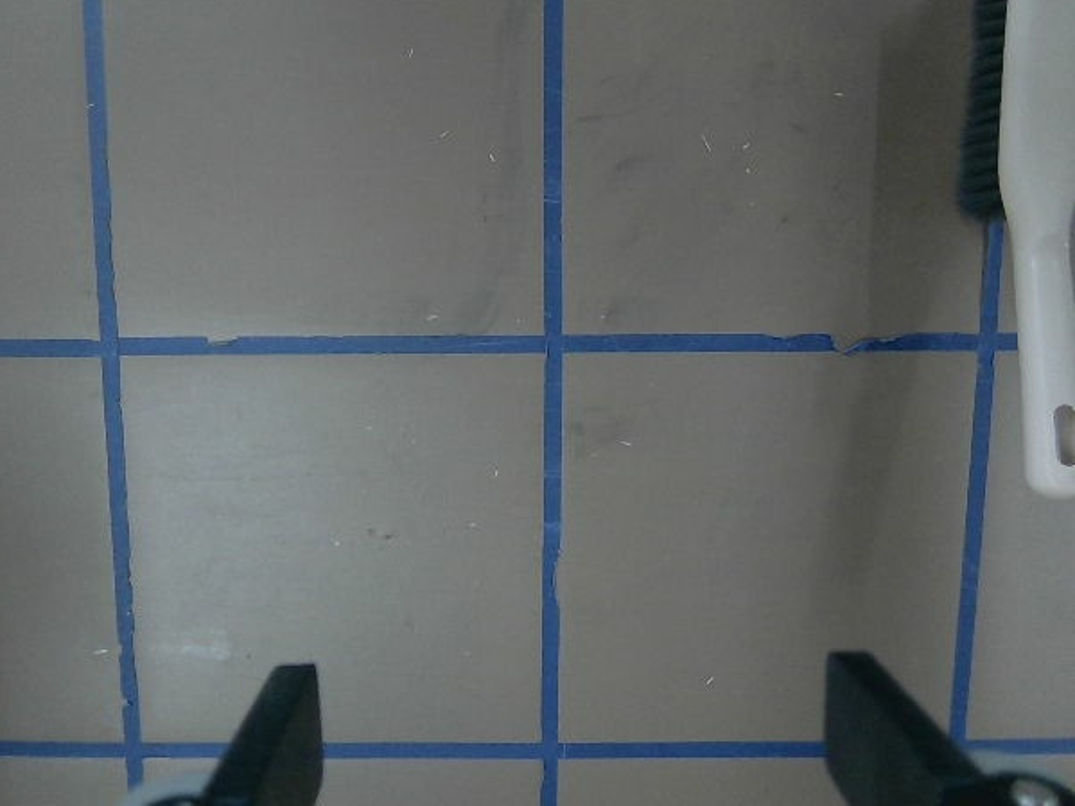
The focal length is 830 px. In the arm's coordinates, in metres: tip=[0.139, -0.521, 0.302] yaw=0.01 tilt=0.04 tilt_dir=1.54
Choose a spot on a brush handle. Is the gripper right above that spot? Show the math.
Brush handle: pixel (1036, 115)
Going straight down, the gripper lands at: (530, 449)
Error right in the picture ≈ 0.237 m
Error up in the picture ≈ 0.161 m
Picture right, in the arm's axes = (cos(yaw), sin(yaw)) = (cos(0.01), sin(0.01)) = (1.000, 0.010)
Picture up, in the arm's axes = (-sin(yaw), cos(yaw)) = (-0.010, 1.000)
Move = error right × picture right + error up × picture up = 0.237 × (1.000, 0.010) + 0.161 × (-0.010, 1.000) = (0.235, 0.163) m
Goal = tip + move = (0.139, -0.521) + (0.235, 0.163) = (0.374, -0.358) m
Length of the move = √(0.235² + 0.163²) = 0.286 m
Lined up (within 0.02 m)? 0.286 ≥ 0.02, so no
